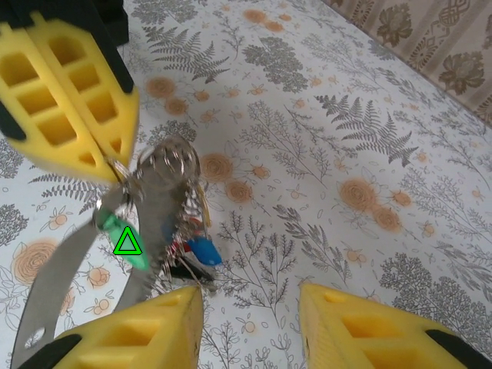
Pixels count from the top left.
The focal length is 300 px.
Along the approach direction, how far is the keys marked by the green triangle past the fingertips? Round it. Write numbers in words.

Two inches.

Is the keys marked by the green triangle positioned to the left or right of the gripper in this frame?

Left.

